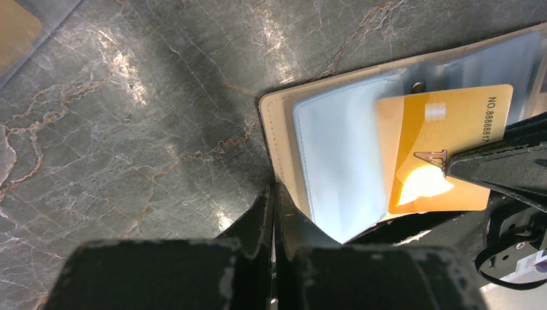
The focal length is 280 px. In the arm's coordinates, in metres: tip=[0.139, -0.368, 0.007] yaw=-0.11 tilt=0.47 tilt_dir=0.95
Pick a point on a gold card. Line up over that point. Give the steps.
Gold card: at (455, 119)
Spot straight below the gripper: (274, 190)
Error right in the picture: about 0.081 m
Error up in the picture: about 0.042 m
Picture right, in the arm's axes = (cos(yaw), sin(yaw)) = (cos(-0.11), sin(-0.11)) = (0.994, -0.110)
Picture up, in the arm's axes = (-sin(yaw), cos(yaw)) = (0.110, 0.994)
Move = error right * picture right + error up * picture up = 0.081 * (0.994, -0.110) + 0.042 * (0.110, 0.994) = (0.085, 0.033) m
New position = tip + move = (0.139, -0.368) + (0.085, 0.033) = (0.224, -0.335) m
Distance to move = sqrt(0.085^2 + 0.033^2) = 0.091 m
Already lined up (within 0.02 m)? 0.091 >= 0.02, so no
